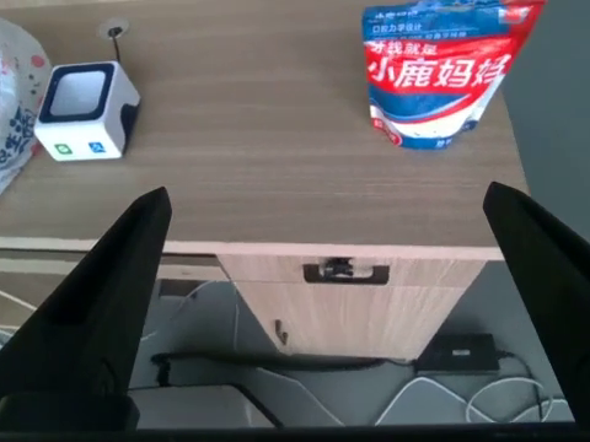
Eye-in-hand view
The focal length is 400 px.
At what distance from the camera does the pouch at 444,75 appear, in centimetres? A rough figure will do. 40 centimetres, roughly.
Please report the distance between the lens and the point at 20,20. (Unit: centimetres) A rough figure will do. The camera is 73 centimetres from the point at 20,20.
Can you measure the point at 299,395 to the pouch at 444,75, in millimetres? roughly 868 millimetres
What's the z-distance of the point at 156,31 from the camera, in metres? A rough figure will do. Roughly 0.66 metres from the viewpoint.
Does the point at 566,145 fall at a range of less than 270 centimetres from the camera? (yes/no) Yes
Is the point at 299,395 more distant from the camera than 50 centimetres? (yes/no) Yes
